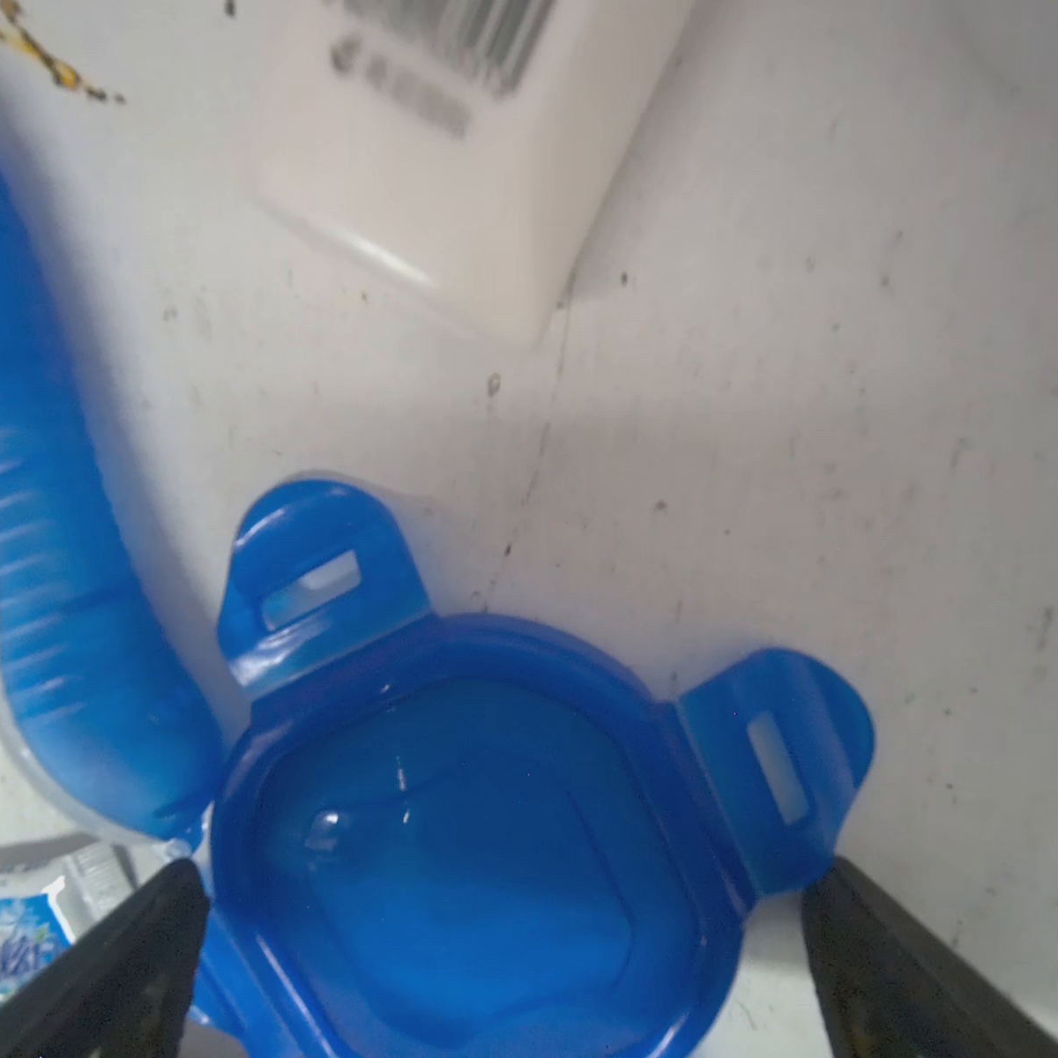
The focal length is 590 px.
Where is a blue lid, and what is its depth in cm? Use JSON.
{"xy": [502, 905], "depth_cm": 8.9}
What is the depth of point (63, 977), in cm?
6.7
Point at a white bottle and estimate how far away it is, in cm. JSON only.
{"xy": [449, 122], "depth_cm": 6.1}
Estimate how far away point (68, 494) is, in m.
0.089
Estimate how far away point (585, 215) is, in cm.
6.8
